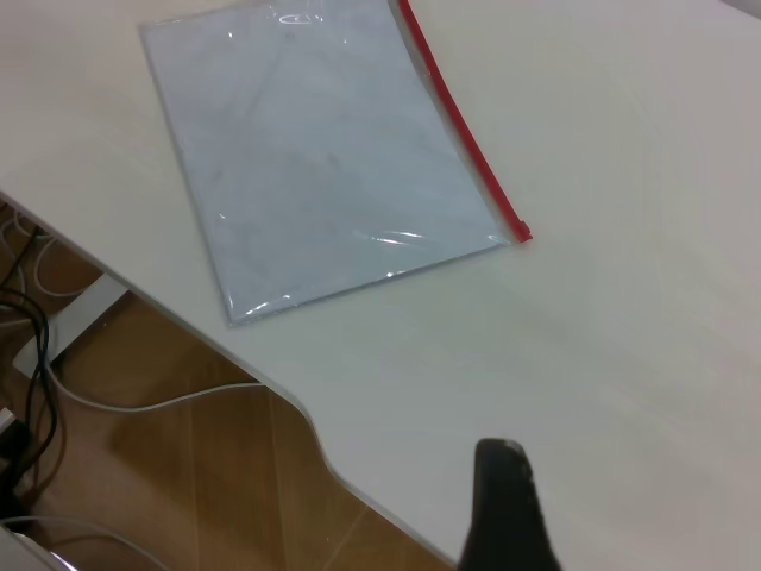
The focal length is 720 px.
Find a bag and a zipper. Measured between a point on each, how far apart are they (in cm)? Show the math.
Bag: at (320, 154), depth ≈ 59.4 cm
Zipper: at (464, 137), depth ≈ 60.8 cm
Gap across the image ≈ 12.1 cm
Depth gap = 60.8 - 59.4 = 1.4 cm
Straight-line distance = √(gap across the image² + depth gap²) = √(12.1² + 1.4²) = 12.2 cm
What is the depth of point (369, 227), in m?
0.56
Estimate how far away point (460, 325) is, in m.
0.53
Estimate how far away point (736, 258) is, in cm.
56.3
